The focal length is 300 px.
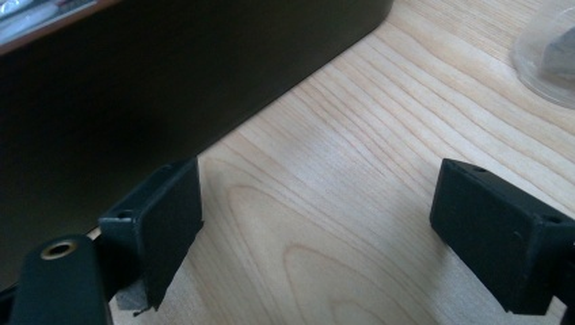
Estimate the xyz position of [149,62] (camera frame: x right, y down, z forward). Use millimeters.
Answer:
(-34, -25, 73)

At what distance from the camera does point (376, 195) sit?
0.346 ft

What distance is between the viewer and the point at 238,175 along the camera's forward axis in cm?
11.0

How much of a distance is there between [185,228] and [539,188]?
0.401ft

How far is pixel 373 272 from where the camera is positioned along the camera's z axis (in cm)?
9.3

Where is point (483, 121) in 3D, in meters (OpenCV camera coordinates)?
(0.081, -0.017, 0.120)

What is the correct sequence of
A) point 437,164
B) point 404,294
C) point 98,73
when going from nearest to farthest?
point 98,73, point 404,294, point 437,164

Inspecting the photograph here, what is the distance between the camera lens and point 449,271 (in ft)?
0.306

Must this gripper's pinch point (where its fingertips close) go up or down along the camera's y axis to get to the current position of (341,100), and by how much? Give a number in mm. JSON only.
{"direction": "up", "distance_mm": 33}

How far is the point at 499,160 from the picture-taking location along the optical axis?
0.366 feet

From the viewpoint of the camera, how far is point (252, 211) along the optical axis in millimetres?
103

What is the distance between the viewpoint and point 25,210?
0.075 m

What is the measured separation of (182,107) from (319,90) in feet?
0.202

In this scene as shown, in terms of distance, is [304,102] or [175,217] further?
[304,102]

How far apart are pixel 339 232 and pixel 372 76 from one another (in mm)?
73

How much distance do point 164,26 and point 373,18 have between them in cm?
10.2

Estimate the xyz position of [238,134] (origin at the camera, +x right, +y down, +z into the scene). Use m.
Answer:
(-0.020, -0.011, 0.118)

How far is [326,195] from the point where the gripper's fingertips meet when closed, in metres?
0.010

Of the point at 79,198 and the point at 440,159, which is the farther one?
the point at 440,159

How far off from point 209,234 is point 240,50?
0.061 metres

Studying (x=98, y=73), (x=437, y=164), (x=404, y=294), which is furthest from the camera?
(x=437, y=164)

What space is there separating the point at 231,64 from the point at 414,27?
105 mm

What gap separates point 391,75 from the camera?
0.434 ft

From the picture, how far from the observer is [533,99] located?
126mm

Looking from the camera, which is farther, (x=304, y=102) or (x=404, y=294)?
(x=304, y=102)

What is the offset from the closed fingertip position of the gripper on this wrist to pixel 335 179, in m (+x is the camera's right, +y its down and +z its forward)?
(0.009, 0.000, -0.004)

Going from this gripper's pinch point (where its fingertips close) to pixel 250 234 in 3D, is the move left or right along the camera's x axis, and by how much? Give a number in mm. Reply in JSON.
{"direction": "left", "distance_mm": 21}
